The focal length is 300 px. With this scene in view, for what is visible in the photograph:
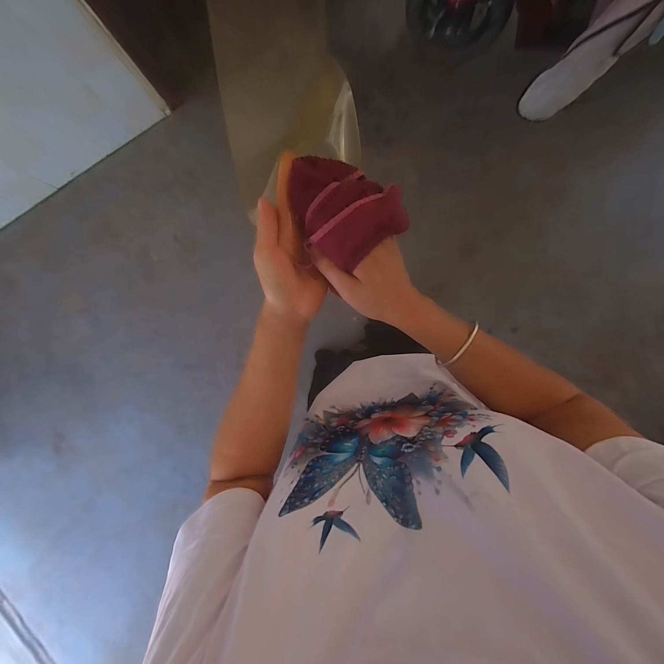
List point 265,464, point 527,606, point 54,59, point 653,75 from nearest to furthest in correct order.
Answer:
1. point 527,606
2. point 265,464
3. point 54,59
4. point 653,75

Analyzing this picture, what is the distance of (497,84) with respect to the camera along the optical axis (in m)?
1.304

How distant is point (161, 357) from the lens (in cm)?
149.9

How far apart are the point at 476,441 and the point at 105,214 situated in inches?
72.01

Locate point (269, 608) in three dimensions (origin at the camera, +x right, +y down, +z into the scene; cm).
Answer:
(-3.8, 16.9, 18.3)

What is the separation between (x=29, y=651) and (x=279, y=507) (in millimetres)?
2619

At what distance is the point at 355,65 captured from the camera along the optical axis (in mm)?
1367

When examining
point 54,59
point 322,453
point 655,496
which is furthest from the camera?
point 54,59

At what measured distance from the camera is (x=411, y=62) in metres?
1.347

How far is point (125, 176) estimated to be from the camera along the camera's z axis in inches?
54.32

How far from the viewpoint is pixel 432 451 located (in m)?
0.240

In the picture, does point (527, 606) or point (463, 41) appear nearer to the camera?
point (527, 606)

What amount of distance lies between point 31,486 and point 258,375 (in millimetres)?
1918

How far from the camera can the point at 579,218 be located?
4.742 ft

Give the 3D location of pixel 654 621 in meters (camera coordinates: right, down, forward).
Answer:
(0.145, 0.130, 0.134)

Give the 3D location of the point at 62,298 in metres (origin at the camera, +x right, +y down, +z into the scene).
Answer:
(-1.328, -0.166, 1.470)

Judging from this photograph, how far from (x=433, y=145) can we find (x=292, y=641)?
6.035 feet

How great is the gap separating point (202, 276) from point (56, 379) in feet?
2.911

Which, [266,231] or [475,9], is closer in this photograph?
[266,231]

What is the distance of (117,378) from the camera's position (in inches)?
59.16

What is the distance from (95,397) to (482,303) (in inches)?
77.62

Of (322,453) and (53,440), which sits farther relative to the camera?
(53,440)

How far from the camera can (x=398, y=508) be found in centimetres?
21.7
